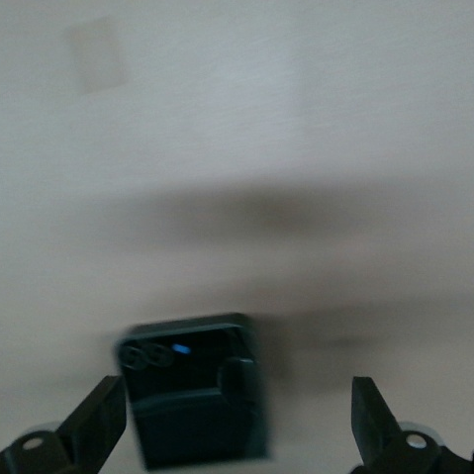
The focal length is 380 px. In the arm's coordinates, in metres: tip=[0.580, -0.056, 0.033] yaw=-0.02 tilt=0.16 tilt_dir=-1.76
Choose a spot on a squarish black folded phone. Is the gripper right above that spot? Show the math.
Squarish black folded phone: at (195, 394)
Spot straight below the gripper: (242, 360)
Gap right in the image ≈ -0.024 m
Gap up in the image ≈ -0.017 m
Image right, in the arm's axes = (cos(yaw), sin(yaw)) = (cos(-0.02), sin(-0.02)) = (1.000, -0.020)
Image up, in the arm's axes = (-sin(yaw), cos(yaw)) = (0.020, 1.000)
Move = gap right × image right + gap up × image up = -0.024 × (1.000, -0.020) + (-0.017) × (0.020, 1.000) = (-0.024, -0.017) m
Goal = tip + move = (0.580, -0.056) + (-0.024, -0.017) = (0.556, -0.073) m
Length of the move = √((-0.024)² + (-0.017)²) = 0.029 m
Lined up (within 0.02 m)? 0.029 ≥ 0.02, so no
